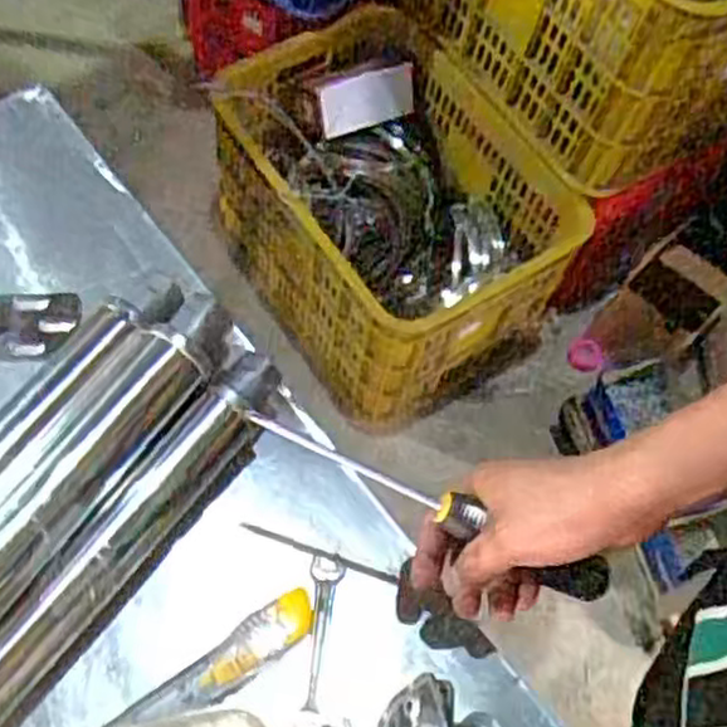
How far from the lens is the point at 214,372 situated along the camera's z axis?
1.927 feet

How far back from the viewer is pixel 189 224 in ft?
5.565

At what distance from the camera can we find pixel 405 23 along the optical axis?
4.705 feet

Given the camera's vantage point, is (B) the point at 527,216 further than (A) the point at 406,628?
Yes

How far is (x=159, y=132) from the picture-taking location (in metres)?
1.712

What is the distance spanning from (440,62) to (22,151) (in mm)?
837

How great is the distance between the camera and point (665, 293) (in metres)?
1.492

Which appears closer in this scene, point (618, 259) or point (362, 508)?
point (362, 508)

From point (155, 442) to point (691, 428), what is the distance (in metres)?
0.310

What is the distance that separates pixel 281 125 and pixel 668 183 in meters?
0.572

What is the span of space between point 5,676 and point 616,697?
39.73 inches

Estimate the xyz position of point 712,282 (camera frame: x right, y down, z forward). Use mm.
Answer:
(543, -125, 1484)

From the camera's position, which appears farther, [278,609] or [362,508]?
[362,508]

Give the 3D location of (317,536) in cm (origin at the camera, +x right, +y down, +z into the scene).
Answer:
(-3.2, 12.0, 62.8)

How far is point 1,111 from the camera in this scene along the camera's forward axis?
2.496ft

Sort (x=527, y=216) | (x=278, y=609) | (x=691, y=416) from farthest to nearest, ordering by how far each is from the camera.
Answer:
(x=527, y=216) → (x=278, y=609) → (x=691, y=416)

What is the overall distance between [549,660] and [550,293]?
21.73 inches

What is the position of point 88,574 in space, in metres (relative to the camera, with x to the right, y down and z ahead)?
(-0.169, 0.129, 0.544)

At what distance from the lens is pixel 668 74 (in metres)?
1.165

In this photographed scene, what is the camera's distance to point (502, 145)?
1405 mm

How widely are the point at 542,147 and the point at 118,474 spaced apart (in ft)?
3.156

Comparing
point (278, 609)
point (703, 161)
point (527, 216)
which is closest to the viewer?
point (278, 609)

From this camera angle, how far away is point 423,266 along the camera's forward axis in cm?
149.1
